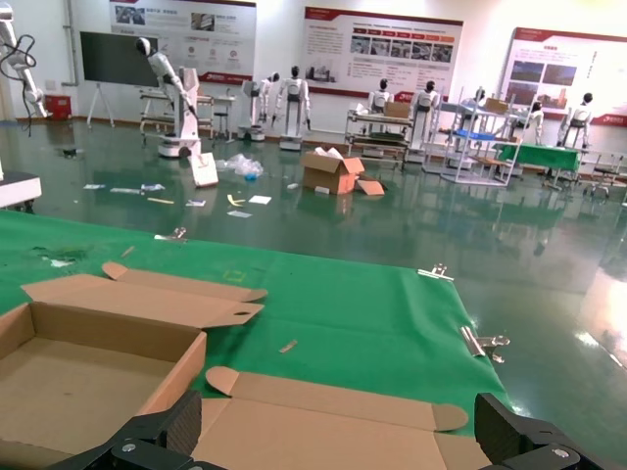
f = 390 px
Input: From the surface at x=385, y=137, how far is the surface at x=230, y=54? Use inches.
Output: 117.4 in
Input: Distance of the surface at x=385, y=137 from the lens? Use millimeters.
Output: 6397 mm
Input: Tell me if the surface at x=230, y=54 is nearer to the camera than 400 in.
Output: yes
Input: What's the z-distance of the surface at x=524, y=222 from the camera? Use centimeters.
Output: 428.0 cm
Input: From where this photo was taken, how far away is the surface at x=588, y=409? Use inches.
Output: 63.5 in
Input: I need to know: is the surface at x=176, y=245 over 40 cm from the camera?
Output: yes
